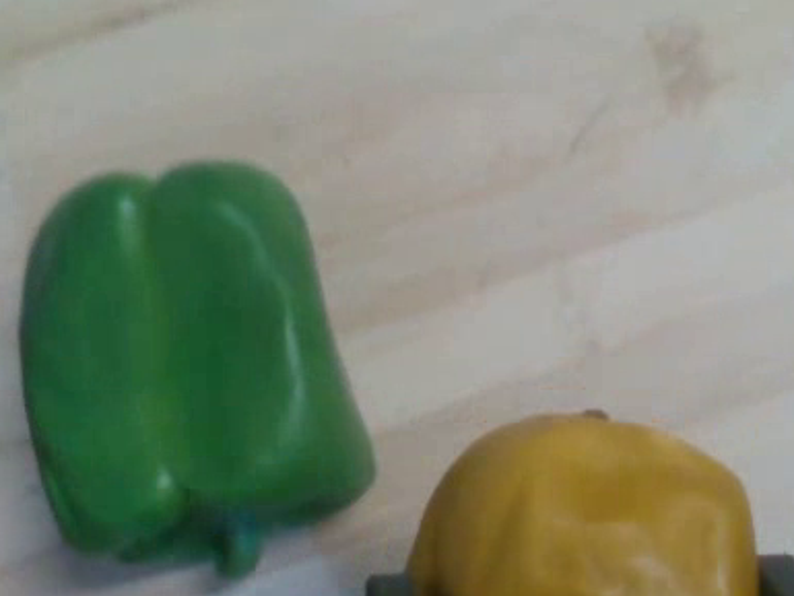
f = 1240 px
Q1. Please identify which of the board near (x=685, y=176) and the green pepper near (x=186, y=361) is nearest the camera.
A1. the green pepper

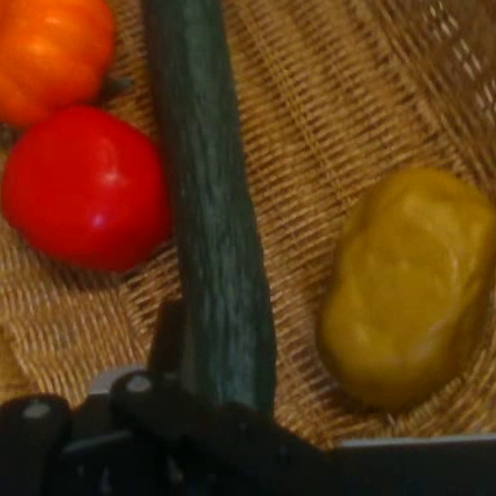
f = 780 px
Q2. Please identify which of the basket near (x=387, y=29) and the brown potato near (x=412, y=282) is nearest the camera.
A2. the brown potato

